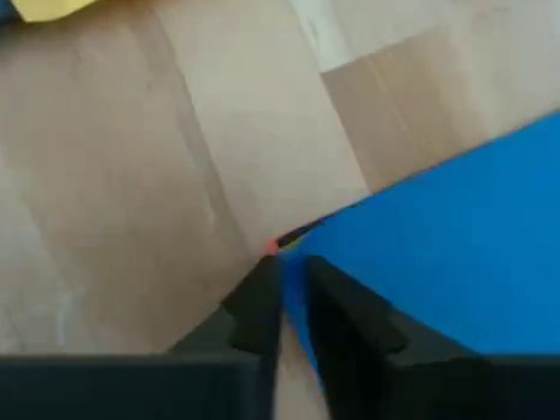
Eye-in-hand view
What distance along the pointing axis separates the jaws from the blue sheet near (x=496, y=244) in cm? Answer in JSON. -> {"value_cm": 1.3}
On which side, left or right, of the fingers is the blue sheet near (x=496, y=244)? Answer in JSON. -> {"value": "right"}
From the hand camera, give the blue sheet near (x=496, y=244)'s vertical offset from the gripper centerline. I need it in cm. Answer in JSON. Use signs: + is down. -> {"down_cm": -0.5}
